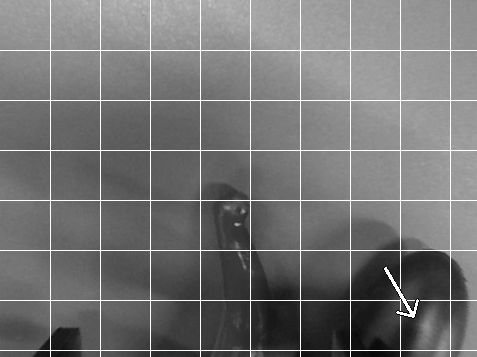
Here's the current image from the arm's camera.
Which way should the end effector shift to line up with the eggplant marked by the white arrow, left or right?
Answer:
Right.
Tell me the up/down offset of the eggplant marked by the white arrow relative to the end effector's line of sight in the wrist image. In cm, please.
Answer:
1.6 cm up.
